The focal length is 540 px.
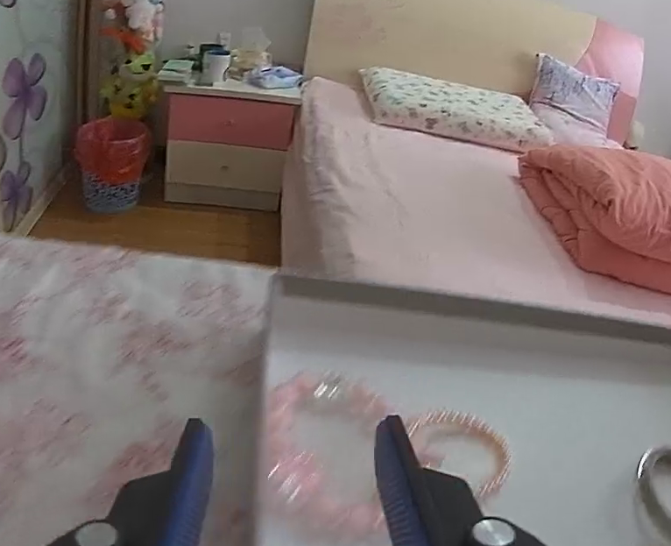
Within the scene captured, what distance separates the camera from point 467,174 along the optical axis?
1502 mm

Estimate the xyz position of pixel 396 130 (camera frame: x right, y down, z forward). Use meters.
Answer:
(0.198, -0.457, 1.678)

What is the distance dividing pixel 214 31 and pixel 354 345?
2001 millimetres

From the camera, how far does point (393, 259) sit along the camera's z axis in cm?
103.9

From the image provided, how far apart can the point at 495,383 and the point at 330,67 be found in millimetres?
1915

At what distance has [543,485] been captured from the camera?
24.1 cm

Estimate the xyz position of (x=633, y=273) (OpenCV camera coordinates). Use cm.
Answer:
(71.2, -0.9, 114.4)

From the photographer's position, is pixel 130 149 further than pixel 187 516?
Yes

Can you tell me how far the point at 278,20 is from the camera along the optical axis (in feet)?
6.454

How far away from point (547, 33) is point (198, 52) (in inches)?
57.11

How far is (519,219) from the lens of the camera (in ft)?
4.375

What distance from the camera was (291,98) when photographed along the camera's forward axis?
1.789 m

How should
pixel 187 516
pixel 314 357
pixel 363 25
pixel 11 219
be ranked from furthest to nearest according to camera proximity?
1. pixel 363 25
2. pixel 11 219
3. pixel 314 357
4. pixel 187 516

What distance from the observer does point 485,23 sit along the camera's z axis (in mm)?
1967

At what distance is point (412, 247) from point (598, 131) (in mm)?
1480

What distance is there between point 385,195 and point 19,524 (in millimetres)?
1170

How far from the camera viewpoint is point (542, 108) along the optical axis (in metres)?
2.028

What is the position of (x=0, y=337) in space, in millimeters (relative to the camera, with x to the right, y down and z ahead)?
(-180, 33, 248)

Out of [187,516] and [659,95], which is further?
[659,95]

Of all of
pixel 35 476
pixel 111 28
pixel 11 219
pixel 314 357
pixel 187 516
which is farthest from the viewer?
pixel 111 28

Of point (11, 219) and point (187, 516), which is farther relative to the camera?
point (11, 219)

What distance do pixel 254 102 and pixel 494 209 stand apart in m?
0.915

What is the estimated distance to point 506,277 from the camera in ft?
3.501
